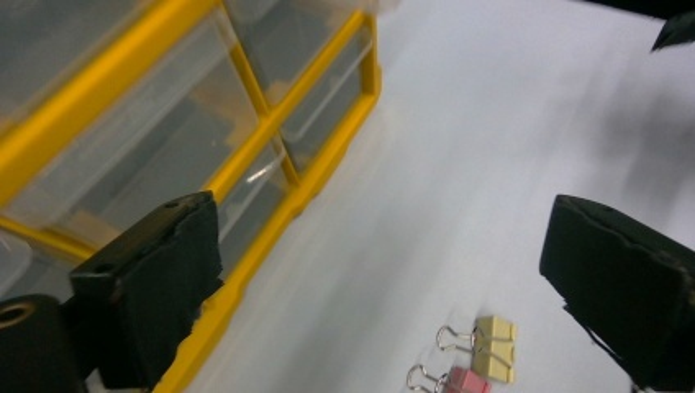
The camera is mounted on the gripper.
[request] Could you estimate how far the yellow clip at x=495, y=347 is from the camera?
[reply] 0.253 metres
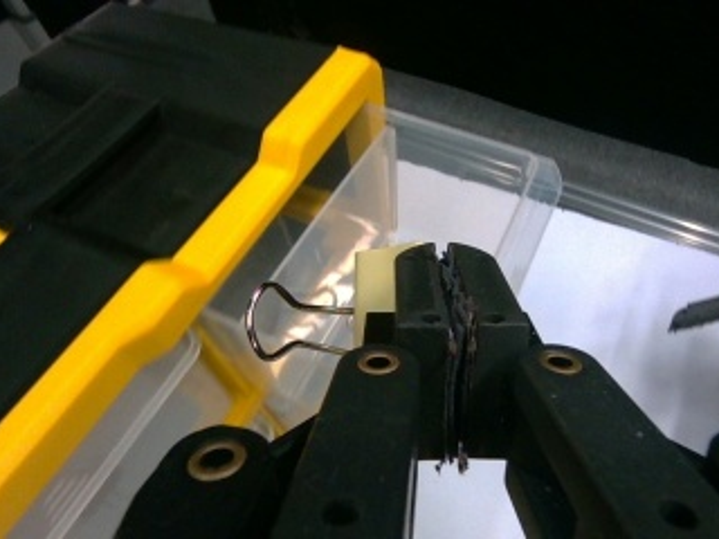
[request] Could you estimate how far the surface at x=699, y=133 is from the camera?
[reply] 1.168 metres
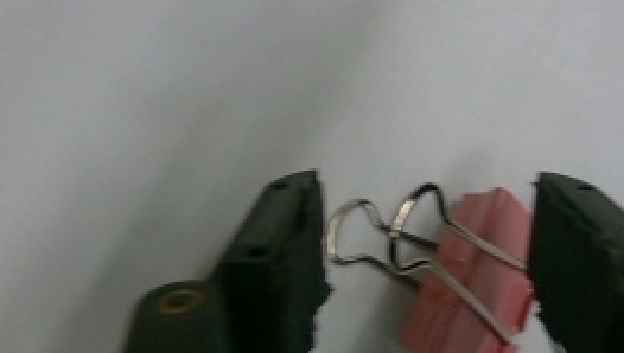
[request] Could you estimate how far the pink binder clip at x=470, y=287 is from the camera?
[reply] 0.113 metres
